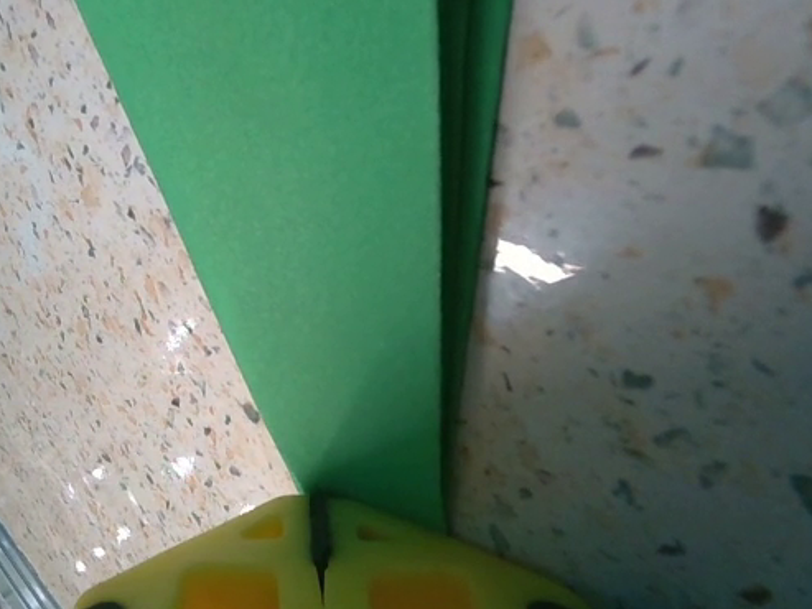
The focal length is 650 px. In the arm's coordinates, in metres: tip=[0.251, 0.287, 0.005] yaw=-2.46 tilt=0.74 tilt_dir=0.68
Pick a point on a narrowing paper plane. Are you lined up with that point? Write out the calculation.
Narrowing paper plane: at (315, 173)
Where the gripper would land if it went straight down: (334, 525)
Offset right in the picture ≈ -0.001 m
Offset up in the picture ≈ 0.053 m
Picture right, in the arm's axes = (cos(yaw), sin(yaw)) = (cos(-2.46), sin(-2.46)) = (-0.777, -0.630)
Picture up, in the arm's axes = (-sin(yaw), cos(yaw)) = (0.630, -0.777)
Move = offset right × picture right + offset up × picture up = -0.001 × (-0.777, -0.630) + 0.053 × (0.630, -0.777) = (0.034, -0.041) m
Goal = tip + move = (0.251, 0.287) + (0.034, -0.041) = (0.285, 0.246) m
Length of the move = √(0.034² + (-0.041)²) = 0.053 m
Lined up (within 0.02 m)? 0.053 ≥ 0.02, so no
